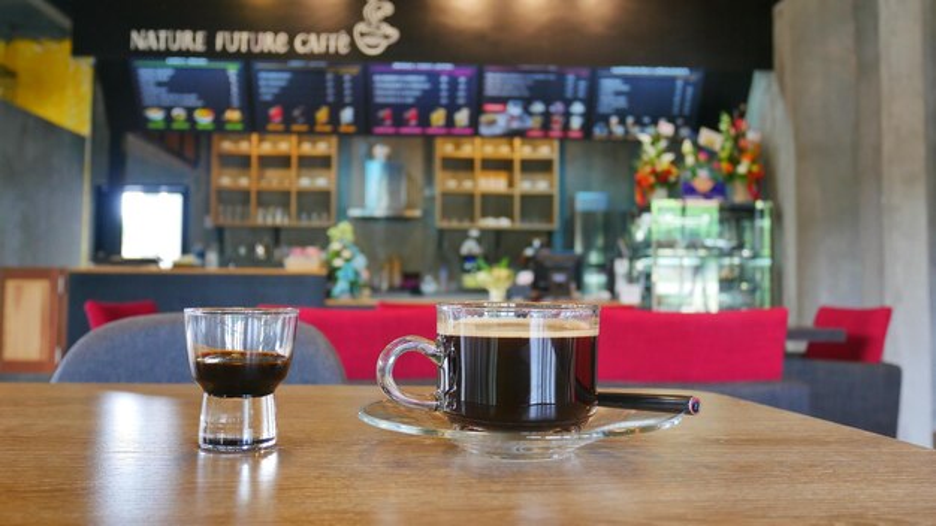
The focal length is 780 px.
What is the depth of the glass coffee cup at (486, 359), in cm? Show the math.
Edges: (376, 364), (597, 368)
True size ≈ 19.5 cm
Size in the image = √((597 − 376)² + (368 − 364)²) = 221 px
Depth = focal length × true size / size in the image = 780 × 19.5 / 221 = 68.8 cm
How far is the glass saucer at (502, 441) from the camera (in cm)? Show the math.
Edges: (358, 413), (678, 423)
True size ≈ 26.1 cm
Size in the image = √((678 − 358)² + (423 − 413)²) = 320 px
Depth = focal length × true size / size in the image = 780 × 26.1 / 320 = 63.6 cm
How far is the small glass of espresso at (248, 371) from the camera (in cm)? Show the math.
Edges: (241, 307), (241, 451)
True size ≈ 12.7 cm
Size in the image = 451 − 307 = 144 px
Depth = focal length × true size / size in the image = 780 × 12.7 / 144 = 68.8 cm
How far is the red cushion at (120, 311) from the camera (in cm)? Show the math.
Edges: (87, 320), (155, 302)
True size ≈ 34.8 cm
Size in the image = √((155 − 87)² + (320 − 302)²) = 70 px
Depth = focal length × true size / size in the image = 780 × 34.8 / 70 = 387.8 cm
